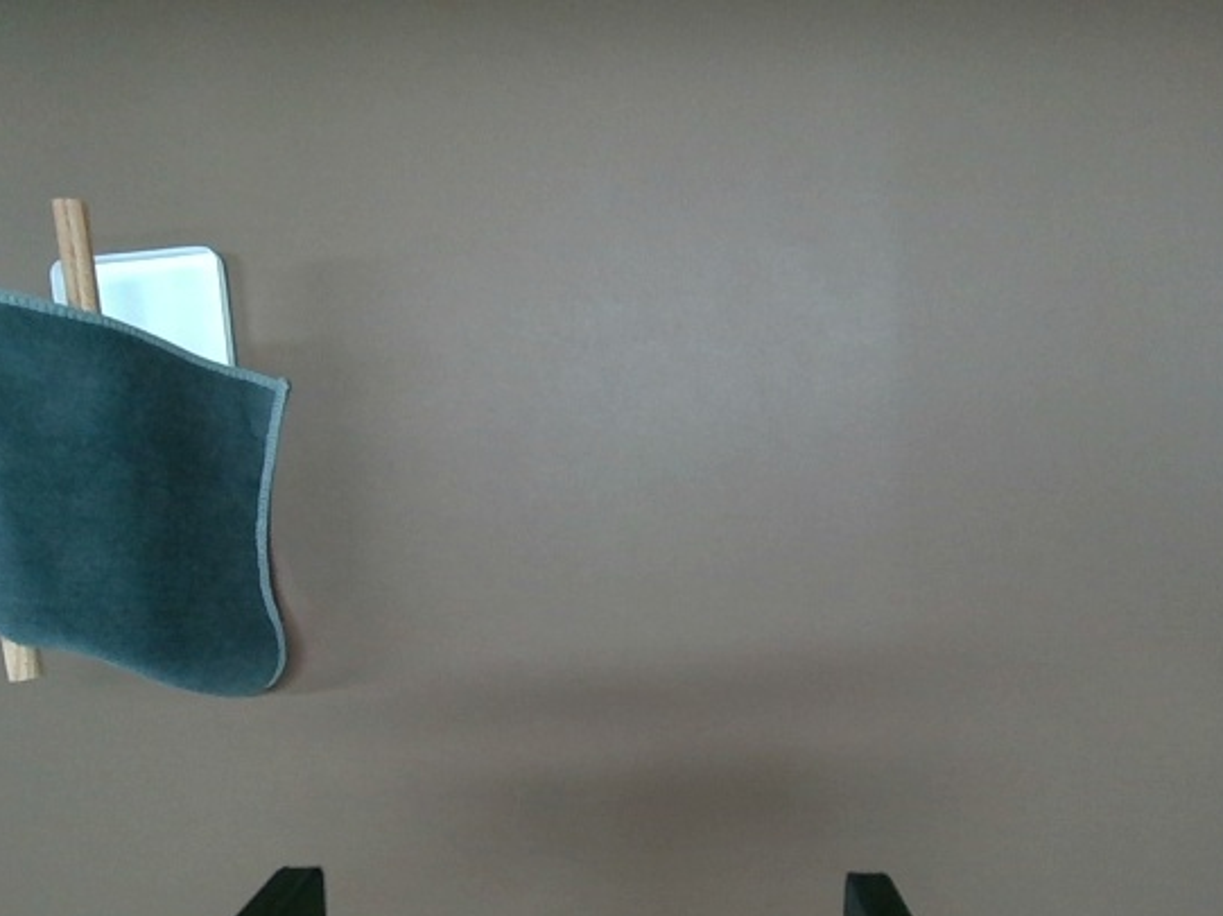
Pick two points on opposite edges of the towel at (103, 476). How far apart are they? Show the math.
Actual size ≈ 17.0 cm
Edge pixels: (56, 648), (143, 334)
Size in the image = √((143 - 56)² + (648 - 334)²) = 326 px
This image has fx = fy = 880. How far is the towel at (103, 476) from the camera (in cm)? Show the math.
Depth = focal length · actual size / size in the image = 880 · 17.0 / 326 = 45.9 cm
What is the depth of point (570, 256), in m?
0.53
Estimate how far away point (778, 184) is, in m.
0.53
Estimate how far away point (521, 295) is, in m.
0.54
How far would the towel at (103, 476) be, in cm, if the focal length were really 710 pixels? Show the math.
Depth = focal length · actual size / size in the image = 710 · 17.0 / 326 = 37.0 cm
